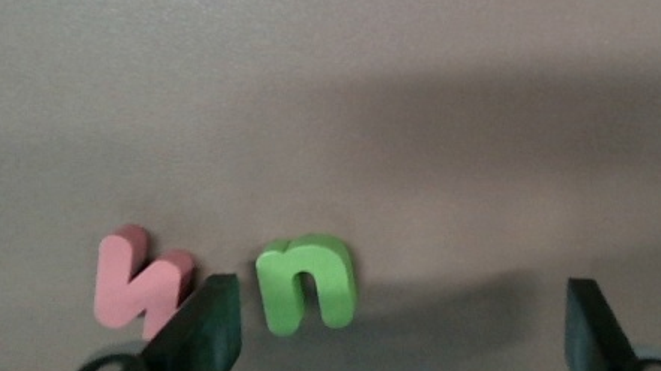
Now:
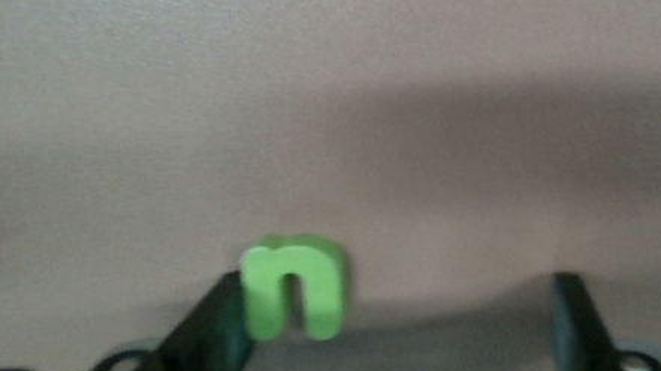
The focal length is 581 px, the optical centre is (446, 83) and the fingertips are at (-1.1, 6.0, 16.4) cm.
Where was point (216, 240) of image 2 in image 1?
[223, 235]
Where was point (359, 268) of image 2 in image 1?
[368, 259]
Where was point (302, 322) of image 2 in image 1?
[317, 315]
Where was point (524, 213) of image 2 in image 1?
[532, 200]
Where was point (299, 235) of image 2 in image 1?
[308, 229]
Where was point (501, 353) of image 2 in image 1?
[505, 333]
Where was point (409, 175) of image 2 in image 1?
[417, 164]
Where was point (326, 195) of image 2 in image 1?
[335, 187]
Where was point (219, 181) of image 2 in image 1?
[228, 177]
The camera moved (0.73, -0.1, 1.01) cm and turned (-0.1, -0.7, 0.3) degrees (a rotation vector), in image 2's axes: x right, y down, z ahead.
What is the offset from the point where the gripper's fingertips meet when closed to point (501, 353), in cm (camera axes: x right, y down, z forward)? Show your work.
In image 1: (505, 333)
Lens distortion: small
Without the rotation = (505, 333) rotated by (0.1, 0.7, -0.3) degrees = (513, 332)
Parallax in y = 332 - 353 = -21 px
Pixels from centre = 332 - 83 = 249 px
Depth = (focal length × move down - pixels from centre × move ahead) / parallax = (581 × (-0.1) - 249 × 1.01) / (-21) = (-58.1 - 251.49) / (-21) = -309.59 / (-21) = 14.7 cm
Right of the camera = (x - centre x) × depth / focal length = (501 - 446) × 14.7 / 581 = 1.4 cm
Down from the camera = (y - centre y) × depth / focal length = (353 - 83) × 14.7 / 581 = 6.8 cm
Offset = (right, down, depth) - fingertips = (1.4, 6.8, 14.7) - (-1.1, 6.0, 16.4) = (2.5, 0.8, -1.7) cm
Would the fingertips close on that exact spot? maybe
